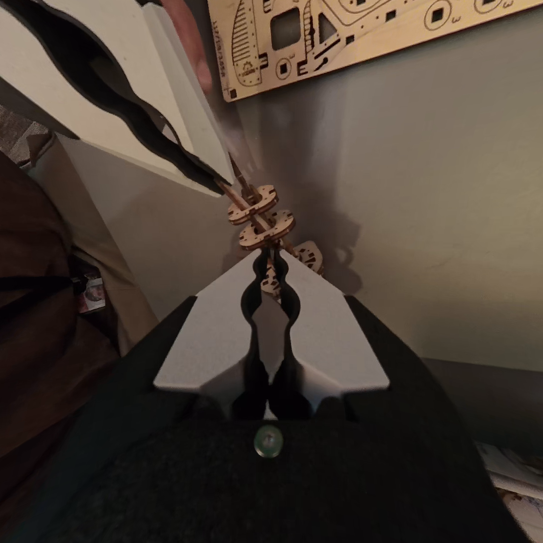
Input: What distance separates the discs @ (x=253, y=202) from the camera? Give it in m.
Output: Roughly 0.134 m from the viewpoint.
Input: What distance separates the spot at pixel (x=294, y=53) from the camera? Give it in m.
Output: Roughly 0.132 m from the viewpoint.
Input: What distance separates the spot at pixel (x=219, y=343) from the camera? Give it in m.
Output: Roughly 0.075 m from the viewpoint.
